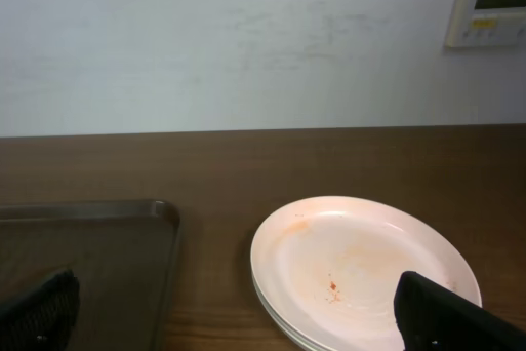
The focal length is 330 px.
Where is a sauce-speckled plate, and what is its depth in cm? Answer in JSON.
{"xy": [336, 244], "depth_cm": 33.6}
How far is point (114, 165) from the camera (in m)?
0.533
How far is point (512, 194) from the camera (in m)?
0.417
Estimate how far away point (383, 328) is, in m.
0.259
